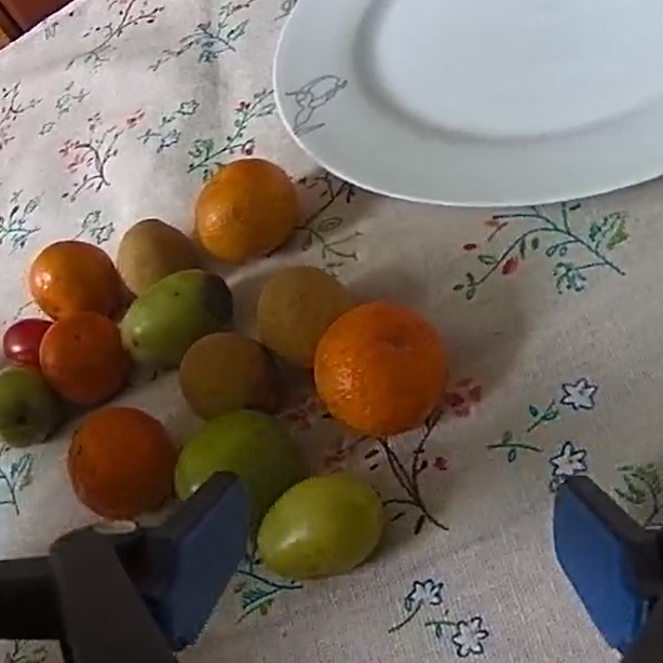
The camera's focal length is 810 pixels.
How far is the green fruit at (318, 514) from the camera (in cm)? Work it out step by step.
Physical size: about 2.3 cm
Edges: (313, 477), (327, 575)
Size in the image = sqrt((327 - 313)^2 + (575 - 477)^2) = 99 px
Depth = focal length * physical size / size in the image = 810 * 2.3 / 99 = 18.8 cm
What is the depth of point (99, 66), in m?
0.38
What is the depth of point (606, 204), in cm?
22.6
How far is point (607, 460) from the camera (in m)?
0.18
